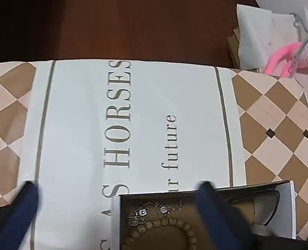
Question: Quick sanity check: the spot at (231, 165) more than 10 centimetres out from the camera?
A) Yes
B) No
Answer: A

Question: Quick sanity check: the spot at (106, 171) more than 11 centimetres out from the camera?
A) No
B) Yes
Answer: B

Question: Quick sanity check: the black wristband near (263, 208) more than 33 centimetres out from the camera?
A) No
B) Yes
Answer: A

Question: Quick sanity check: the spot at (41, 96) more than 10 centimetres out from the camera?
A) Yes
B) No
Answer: A

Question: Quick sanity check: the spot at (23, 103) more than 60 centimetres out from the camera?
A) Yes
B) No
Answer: B

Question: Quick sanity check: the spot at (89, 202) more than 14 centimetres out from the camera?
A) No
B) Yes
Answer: B

